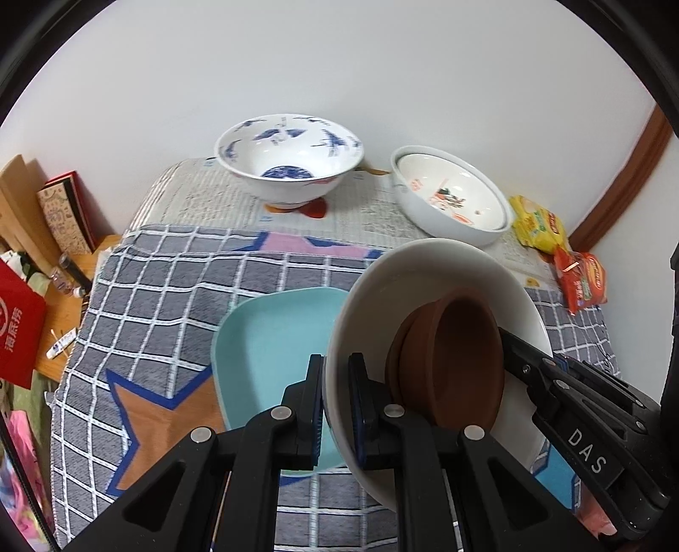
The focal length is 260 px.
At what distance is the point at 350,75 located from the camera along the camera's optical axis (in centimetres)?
27.0

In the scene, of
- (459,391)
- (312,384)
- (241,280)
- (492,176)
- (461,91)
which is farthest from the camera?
(492,176)

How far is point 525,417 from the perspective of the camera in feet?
0.320

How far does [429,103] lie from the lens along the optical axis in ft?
0.986

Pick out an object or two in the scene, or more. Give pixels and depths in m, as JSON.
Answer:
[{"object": "blue-patterned bowl", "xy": [289, 157], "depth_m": 0.342}, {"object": "brown dish", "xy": [458, 361], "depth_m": 0.118}, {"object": "light blue plate", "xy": [272, 340], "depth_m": 0.214}]

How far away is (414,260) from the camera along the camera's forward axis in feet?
0.377

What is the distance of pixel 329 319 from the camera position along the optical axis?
0.231 meters

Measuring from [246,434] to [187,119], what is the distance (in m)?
0.450

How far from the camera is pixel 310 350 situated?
0.220 m

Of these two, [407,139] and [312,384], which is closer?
[312,384]

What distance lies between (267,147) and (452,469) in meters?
0.400

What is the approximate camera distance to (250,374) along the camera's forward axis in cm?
19.5

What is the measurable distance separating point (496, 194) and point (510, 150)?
0.124m

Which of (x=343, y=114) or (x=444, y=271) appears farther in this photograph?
(x=343, y=114)

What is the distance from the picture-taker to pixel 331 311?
231 millimetres

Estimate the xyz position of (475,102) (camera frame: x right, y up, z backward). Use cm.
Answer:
(22.2, 30.5, -28.4)

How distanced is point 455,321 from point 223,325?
6.40 inches

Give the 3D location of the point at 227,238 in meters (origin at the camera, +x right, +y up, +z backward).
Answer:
(-0.123, 0.065, -0.276)
